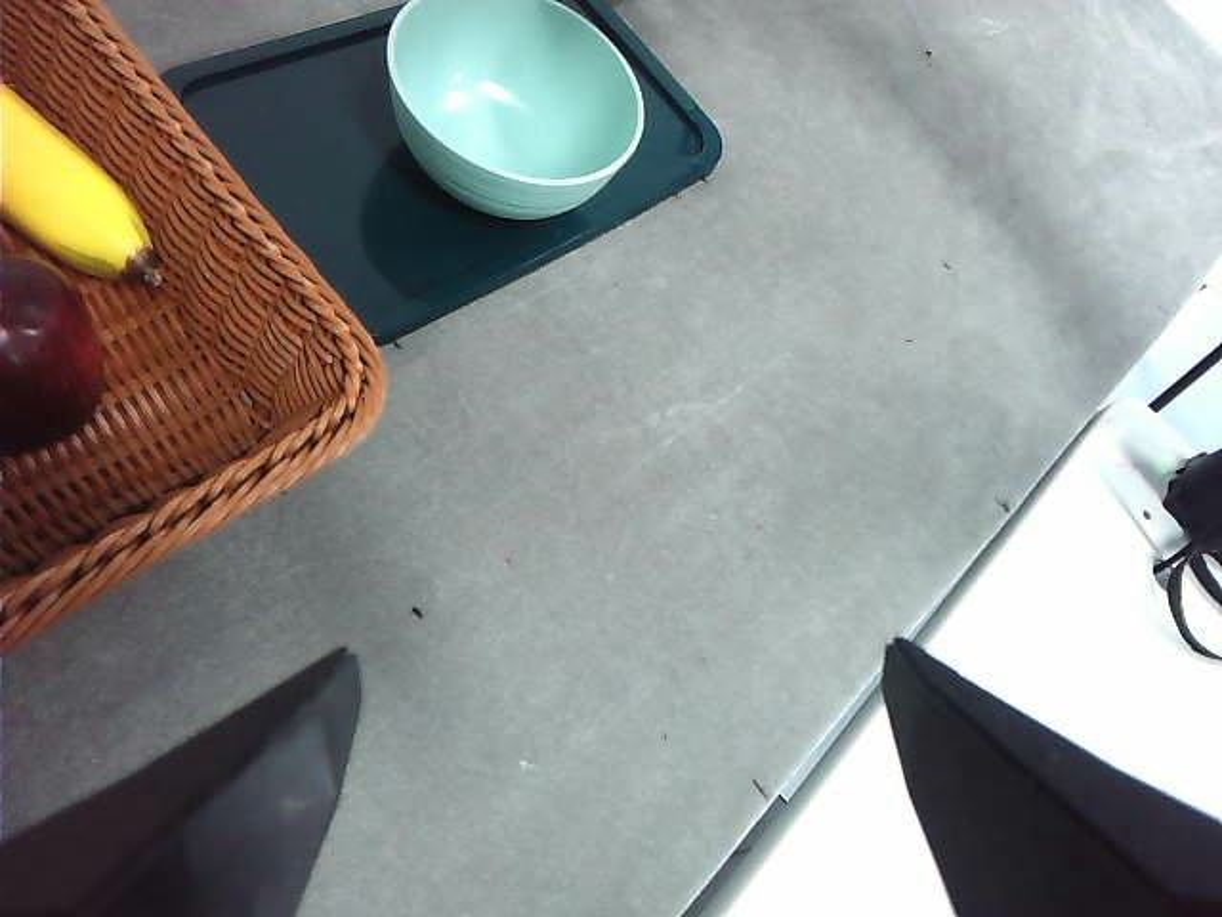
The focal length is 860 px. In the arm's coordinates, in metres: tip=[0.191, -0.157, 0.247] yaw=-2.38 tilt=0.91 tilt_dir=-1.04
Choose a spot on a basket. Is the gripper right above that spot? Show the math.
Basket: at (212, 383)
Going straight down, the gripper lands at: (449, 845)
Offset right in the picture ≈ -0.112 m
Offset up in the picture ≈ 0.162 m
Picture right, in the arm's axes = (cos(yaw), sin(yaw)) = (cos(-2.38), sin(-2.38)) = (-0.724, -0.690)
Picture up, in the arm's axes = (-sin(yaw), cos(yaw)) = (0.690, -0.724)
Move = offset right × picture right + offset up × picture up = -0.112 × (-0.724, -0.690) + 0.162 × (0.690, -0.724) = (0.193, -0.040) m
New position = tip + move = (0.191, -0.157) + (0.193, -0.040) = (0.384, -0.197) m
Length of the move = √(0.193² + (-0.040)²) = 0.197 m
Lined up (within 0.02 m)? 0.197 ≥ 0.02, so no
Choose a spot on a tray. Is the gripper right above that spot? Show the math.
Tray: at (327, 155)
Going straight down, the gripper lands at: (449, 845)
Offset right in the picture ≈ -0.089 m
Offset up in the picture ≈ 0.298 m
Picture right, in the arm's axes = (cos(yaw), sin(yaw)) = (cos(-2.38), sin(-2.38)) = (-0.724, -0.690)
Picture up, in the arm's axes = (-sin(yaw), cos(yaw)) = (0.690, -0.724)
Move = offset right × picture right + offset up × picture up = -0.089 × (-0.724, -0.690) + 0.298 × (0.690, -0.724) = (0.270, -0.154) m
New position = tip + move = (0.191, -0.157) + (0.270, -0.154) = (0.461, -0.311) m
Length of the move = √(0.270² + (-0.154)²) = 0.311 m
Lined up (within 0.02 m)? 0.311 ≥ 0.02, so no
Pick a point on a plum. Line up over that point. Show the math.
Plum: at (42, 356)
Going straight down, the gripper lands at: (449, 845)
Offset right in the picture ≈ -0.148 m
Offset up in the picture ≈ 0.129 m
Picture right, in the arm's axes = (cos(yaw), sin(yaw)) = (cos(-2.38), sin(-2.38)) = (-0.724, -0.690)
Picture up, in the arm's axes = (-sin(yaw), cos(yaw)) = (0.690, -0.724)
Move = offset right × picture right + offset up × picture up = -0.148 × (-0.724, -0.690) + 0.129 × (0.690, -0.724) = (0.196, 0.009) m
New position = tip + move = (0.191, -0.157) + (0.196, 0.009) = (0.387, -0.148) m
Length of the move = √(0.196² + 0.009²) = 0.196 m
Lined up before the move (within 0.02 m)? 0.196 ≥ 0.02, so no
